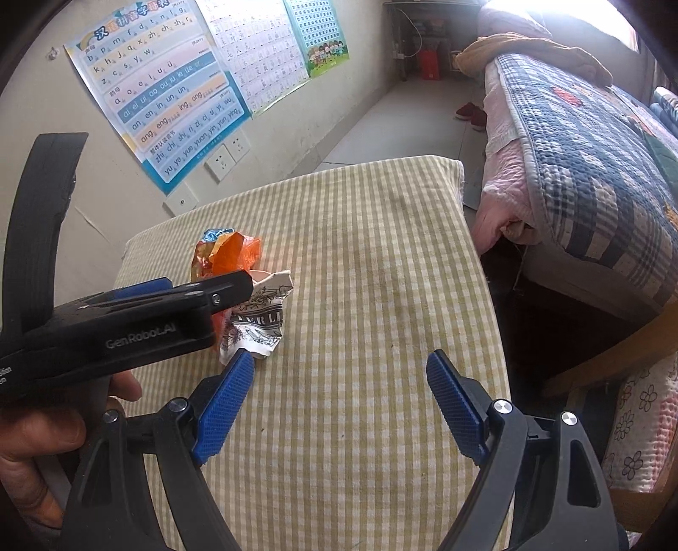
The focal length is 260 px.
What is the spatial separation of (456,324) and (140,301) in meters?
0.195

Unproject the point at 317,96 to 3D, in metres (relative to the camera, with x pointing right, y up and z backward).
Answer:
(-0.100, 0.844, -0.943)

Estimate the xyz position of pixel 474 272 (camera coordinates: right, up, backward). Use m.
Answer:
(0.113, 0.011, -0.198)

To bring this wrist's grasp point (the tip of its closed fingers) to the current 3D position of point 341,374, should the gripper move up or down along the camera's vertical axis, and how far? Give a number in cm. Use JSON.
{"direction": "down", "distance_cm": 2.9}

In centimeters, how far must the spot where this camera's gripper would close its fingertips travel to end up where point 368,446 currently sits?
8.1

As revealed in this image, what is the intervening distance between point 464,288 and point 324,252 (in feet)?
0.431

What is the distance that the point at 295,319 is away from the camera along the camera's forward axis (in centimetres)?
21.8

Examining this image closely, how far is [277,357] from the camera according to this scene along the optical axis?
0.674 ft

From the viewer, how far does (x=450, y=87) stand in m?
1.377

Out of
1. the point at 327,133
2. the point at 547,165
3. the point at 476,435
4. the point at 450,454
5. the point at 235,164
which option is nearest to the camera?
the point at 476,435

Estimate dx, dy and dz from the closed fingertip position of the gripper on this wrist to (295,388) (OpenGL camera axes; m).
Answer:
(-0.035, -0.043, -0.059)

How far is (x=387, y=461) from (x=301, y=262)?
0.188 metres

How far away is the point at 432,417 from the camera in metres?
0.153

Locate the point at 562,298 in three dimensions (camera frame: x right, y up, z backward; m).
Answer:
(0.325, -0.019, -0.278)

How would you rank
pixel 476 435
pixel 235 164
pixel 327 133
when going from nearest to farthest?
pixel 476 435 < pixel 235 164 < pixel 327 133

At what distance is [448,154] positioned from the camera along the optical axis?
97.2cm

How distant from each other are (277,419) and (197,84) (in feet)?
2.705

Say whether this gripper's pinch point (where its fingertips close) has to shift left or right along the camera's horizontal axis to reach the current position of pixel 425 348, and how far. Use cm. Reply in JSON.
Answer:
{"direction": "right", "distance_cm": 6.2}

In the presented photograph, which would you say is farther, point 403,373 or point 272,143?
point 272,143

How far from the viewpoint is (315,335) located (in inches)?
8.14

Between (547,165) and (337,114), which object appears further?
(337,114)

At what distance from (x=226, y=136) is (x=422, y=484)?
35.45 inches

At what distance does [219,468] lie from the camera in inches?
6.44

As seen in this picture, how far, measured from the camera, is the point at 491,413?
0.067 m

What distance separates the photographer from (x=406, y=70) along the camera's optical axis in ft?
5.008

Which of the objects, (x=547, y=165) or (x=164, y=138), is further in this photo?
(x=164, y=138)

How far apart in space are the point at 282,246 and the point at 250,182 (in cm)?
69.3
